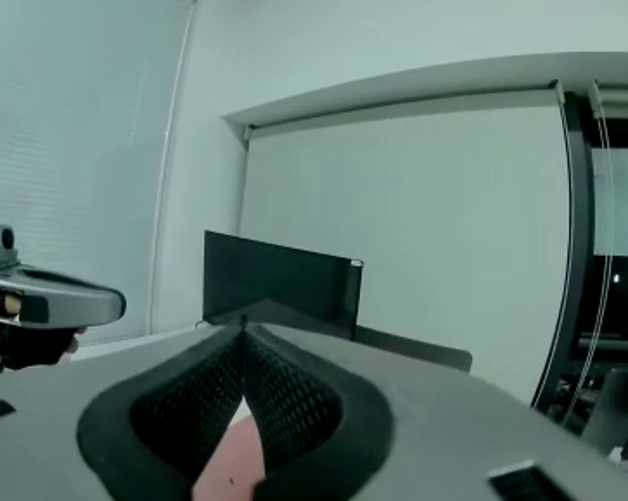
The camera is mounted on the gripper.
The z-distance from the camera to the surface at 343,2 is 83.3 centimetres.
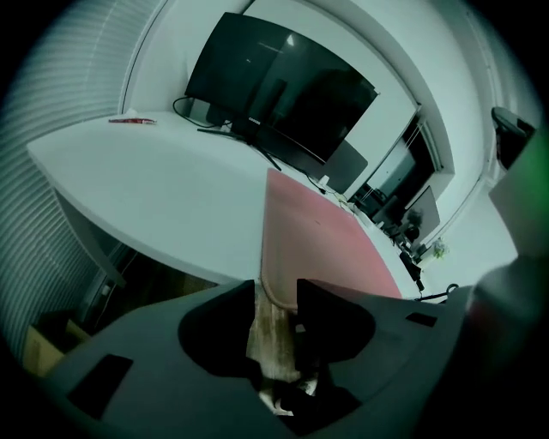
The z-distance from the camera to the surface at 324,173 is 65.2 centimetres.
